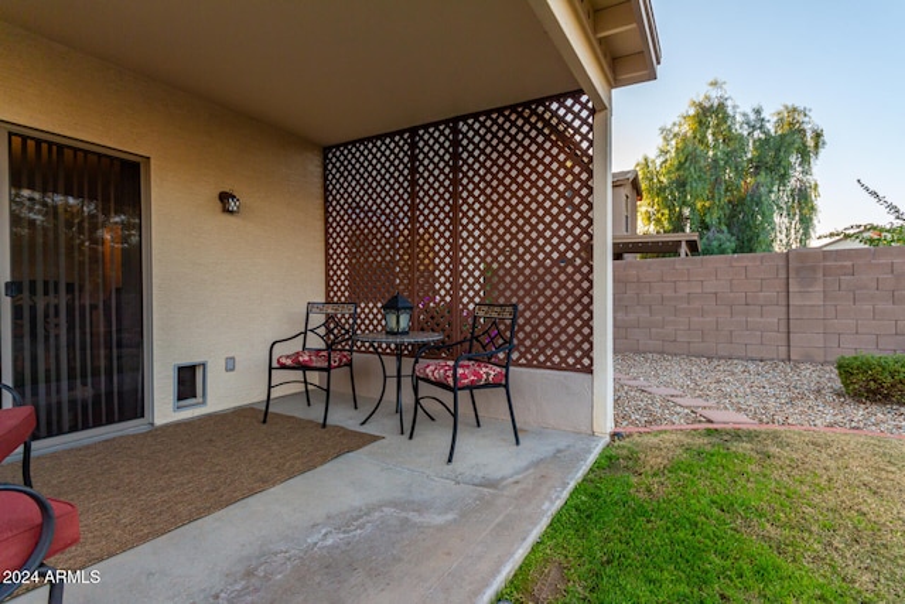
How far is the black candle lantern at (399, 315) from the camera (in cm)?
332.1
